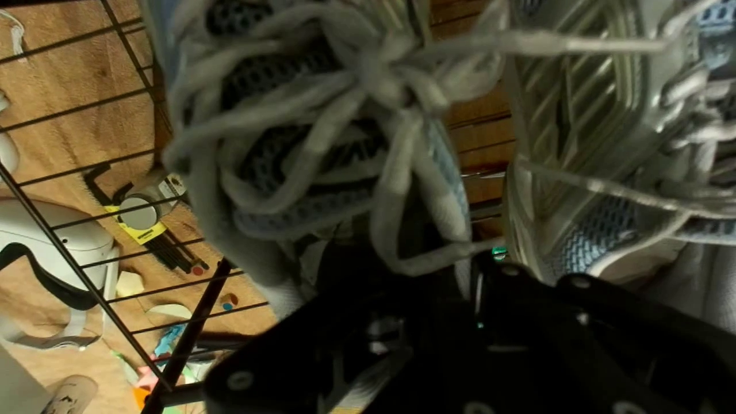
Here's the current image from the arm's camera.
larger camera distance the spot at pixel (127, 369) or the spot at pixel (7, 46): The spot at pixel (127, 369).
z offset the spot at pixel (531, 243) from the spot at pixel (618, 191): 3.4 inches.
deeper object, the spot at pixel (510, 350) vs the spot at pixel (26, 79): The spot at pixel (26, 79).
